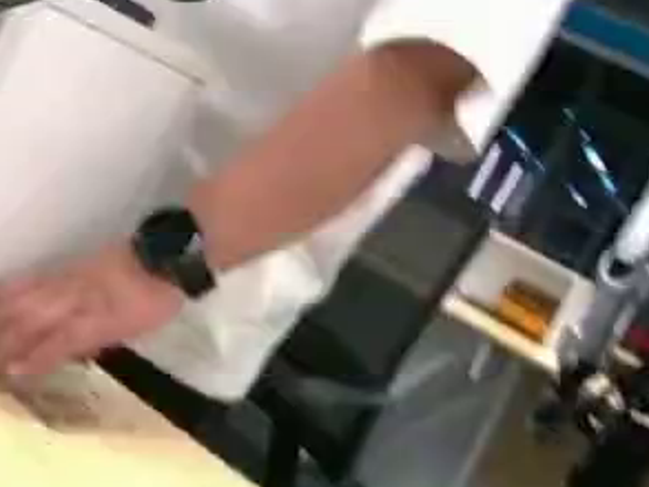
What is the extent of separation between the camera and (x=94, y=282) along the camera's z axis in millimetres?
634

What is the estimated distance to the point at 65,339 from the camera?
62.3 cm

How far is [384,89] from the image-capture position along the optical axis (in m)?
0.643

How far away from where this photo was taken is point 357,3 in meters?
0.729

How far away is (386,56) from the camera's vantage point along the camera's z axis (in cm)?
64.5

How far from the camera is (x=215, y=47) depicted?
2.517ft

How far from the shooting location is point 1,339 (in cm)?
62.1

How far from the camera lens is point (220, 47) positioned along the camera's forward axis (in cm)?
76.6
